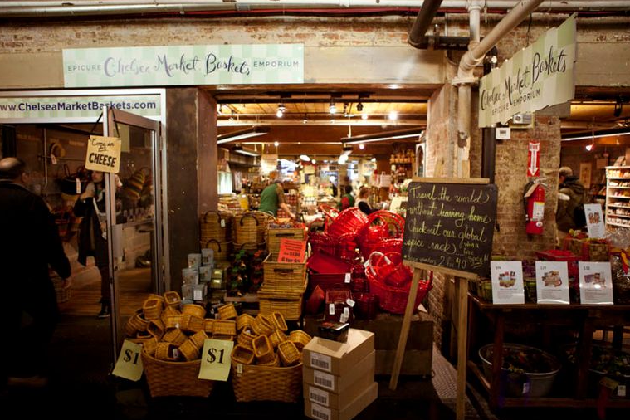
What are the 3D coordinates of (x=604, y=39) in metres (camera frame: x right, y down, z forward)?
(3.30, -1.95, 4.46)

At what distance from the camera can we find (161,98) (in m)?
4.91

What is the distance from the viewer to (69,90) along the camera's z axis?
4970mm

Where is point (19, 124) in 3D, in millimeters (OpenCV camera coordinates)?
(-4003, -1153, 5276)

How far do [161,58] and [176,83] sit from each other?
337 millimetres

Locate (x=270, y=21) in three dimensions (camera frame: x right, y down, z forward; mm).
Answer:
(-538, -2266, 4682)

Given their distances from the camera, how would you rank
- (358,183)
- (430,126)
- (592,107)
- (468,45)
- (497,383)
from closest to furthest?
1. (497,383)
2. (468,45)
3. (430,126)
4. (592,107)
5. (358,183)

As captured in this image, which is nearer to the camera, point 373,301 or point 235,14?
point 373,301

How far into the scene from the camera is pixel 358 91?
5.74m

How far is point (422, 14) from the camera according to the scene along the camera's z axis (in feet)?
12.4

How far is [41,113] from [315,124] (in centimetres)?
538

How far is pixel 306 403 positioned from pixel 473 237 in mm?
1974

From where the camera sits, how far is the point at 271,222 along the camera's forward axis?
5447mm

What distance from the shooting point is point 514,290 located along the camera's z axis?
338 cm

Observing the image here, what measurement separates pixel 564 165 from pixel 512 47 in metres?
10.6

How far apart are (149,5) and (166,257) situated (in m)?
3.03

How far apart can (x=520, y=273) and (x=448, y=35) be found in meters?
2.84

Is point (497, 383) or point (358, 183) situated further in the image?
point (358, 183)

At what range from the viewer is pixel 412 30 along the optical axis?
421 cm

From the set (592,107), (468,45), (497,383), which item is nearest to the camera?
(497,383)

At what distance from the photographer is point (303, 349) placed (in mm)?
3236

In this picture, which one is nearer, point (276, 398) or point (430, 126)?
point (276, 398)

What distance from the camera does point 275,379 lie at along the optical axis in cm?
344
